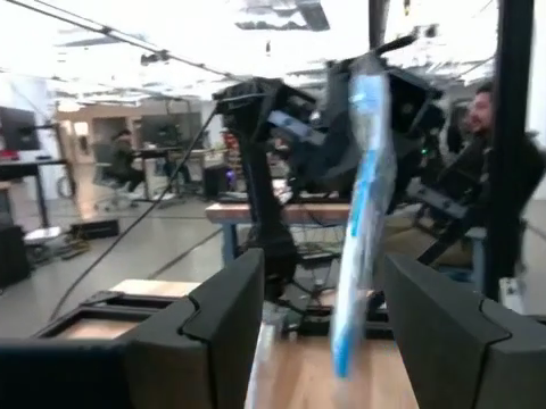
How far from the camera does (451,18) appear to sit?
4.443 metres

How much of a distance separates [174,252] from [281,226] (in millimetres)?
3224

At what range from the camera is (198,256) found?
3553 mm

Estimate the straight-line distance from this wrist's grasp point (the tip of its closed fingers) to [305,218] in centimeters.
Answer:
154.7

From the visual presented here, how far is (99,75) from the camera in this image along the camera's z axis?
4928 mm

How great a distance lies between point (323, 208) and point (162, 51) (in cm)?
437.3

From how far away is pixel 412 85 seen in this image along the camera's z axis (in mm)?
297

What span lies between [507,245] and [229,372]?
56.5cm

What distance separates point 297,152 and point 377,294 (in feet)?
1.178

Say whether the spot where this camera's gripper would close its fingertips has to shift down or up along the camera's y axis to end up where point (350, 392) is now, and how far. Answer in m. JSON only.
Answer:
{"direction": "down", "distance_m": 0.229}

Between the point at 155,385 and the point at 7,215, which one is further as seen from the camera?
the point at 7,215

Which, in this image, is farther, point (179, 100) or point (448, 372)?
point (179, 100)

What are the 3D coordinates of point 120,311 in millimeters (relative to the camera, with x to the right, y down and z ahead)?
(-290, 205, 715)

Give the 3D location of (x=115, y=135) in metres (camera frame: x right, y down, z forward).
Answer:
(-2.068, -0.907, 4.985)

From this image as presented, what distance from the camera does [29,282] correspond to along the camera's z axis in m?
3.147

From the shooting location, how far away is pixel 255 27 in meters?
4.822

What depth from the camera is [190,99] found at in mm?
5299

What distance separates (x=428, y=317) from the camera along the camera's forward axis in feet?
0.250

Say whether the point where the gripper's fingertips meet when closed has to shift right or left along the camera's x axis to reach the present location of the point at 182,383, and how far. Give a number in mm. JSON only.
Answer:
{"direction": "left", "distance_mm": 28}

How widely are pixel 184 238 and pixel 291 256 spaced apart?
368.3 cm

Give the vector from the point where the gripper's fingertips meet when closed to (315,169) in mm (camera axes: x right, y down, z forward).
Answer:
(17, -48, 185)

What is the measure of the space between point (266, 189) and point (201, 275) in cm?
259.7

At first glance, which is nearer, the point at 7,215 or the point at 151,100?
the point at 7,215

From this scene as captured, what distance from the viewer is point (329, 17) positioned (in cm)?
463.4

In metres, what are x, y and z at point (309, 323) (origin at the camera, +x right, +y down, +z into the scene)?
(0.064, 0.202, 0.621)

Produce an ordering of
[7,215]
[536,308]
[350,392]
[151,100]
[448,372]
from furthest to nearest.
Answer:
[151,100], [7,215], [536,308], [350,392], [448,372]

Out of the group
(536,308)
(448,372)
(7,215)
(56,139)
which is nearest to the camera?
(448,372)
